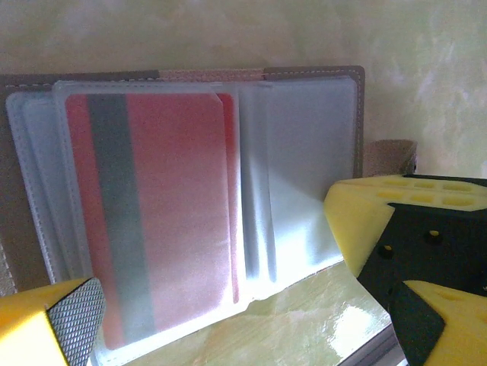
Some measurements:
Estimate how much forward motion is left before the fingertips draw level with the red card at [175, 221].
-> 1.8 cm
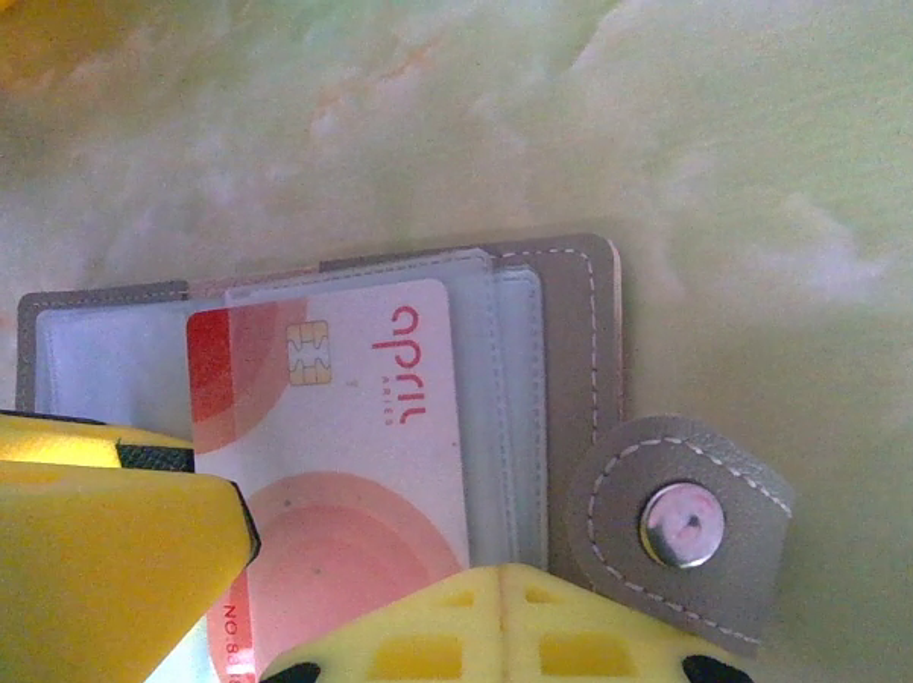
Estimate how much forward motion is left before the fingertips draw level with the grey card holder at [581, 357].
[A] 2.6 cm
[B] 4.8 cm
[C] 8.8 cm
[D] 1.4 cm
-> [D] 1.4 cm
